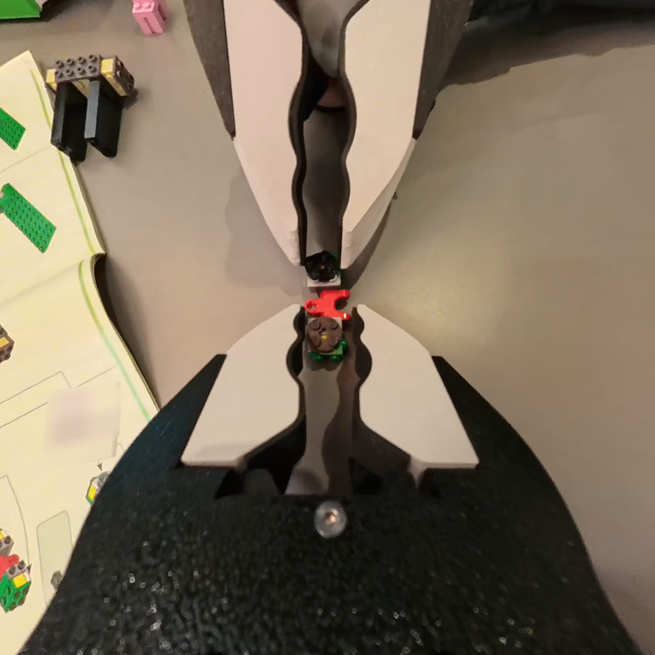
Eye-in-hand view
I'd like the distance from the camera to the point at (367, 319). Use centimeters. 11.4 cm
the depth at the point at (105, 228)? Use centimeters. 17.7 cm
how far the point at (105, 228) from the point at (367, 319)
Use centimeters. 18.2 cm
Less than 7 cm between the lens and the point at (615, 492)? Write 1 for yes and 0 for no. 0
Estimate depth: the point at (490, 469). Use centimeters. 6.2 cm
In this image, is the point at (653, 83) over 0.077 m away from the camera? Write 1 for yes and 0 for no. 1
